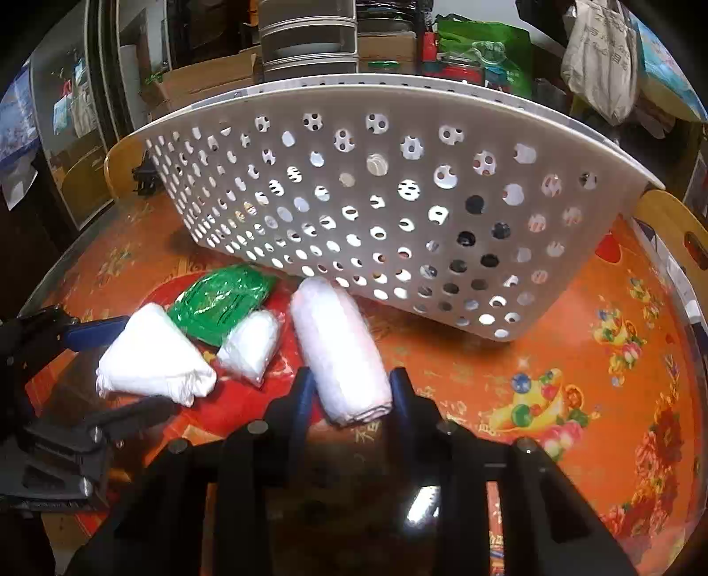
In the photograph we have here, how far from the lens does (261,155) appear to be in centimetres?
9.8

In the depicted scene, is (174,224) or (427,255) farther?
(174,224)

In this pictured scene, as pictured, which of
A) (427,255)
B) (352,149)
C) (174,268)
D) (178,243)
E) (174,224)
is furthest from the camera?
(174,224)

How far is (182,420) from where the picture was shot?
0.12 meters

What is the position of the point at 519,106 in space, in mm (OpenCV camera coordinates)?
(156, -183, 164)

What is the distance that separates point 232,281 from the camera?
0.561ft

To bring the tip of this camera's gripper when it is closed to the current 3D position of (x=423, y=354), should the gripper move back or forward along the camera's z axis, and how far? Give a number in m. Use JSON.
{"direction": "forward", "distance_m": 0.020}

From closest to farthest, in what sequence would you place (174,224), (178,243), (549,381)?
(549,381)
(178,243)
(174,224)

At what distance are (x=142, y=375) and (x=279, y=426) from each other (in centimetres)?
9.0

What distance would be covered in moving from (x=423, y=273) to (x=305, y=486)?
114mm

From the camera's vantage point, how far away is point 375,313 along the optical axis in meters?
0.17

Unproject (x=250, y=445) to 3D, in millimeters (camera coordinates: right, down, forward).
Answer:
(-30, 41, 69)

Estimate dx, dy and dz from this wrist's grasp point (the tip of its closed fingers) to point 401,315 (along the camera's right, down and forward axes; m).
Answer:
(0.030, -0.030, 0.038)

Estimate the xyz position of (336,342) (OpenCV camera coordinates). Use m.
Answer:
(-0.006, 0.017, 0.123)

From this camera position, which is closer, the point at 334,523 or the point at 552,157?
the point at 552,157

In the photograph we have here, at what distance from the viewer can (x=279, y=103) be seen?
2.93 inches

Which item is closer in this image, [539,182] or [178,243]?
[539,182]

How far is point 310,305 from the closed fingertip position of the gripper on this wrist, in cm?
4.3

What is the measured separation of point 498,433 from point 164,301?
0.814 feet

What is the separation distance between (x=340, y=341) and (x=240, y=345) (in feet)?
0.17

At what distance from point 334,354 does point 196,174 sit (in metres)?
0.13

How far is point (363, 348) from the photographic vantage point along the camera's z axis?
12.3cm

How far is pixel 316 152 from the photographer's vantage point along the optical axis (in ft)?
0.29

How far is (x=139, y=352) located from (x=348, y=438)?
122 millimetres

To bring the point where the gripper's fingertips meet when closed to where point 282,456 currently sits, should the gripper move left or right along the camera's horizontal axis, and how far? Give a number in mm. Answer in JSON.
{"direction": "left", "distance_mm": 21}

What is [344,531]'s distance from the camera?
0.299 ft

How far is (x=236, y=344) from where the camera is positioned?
5.02 inches
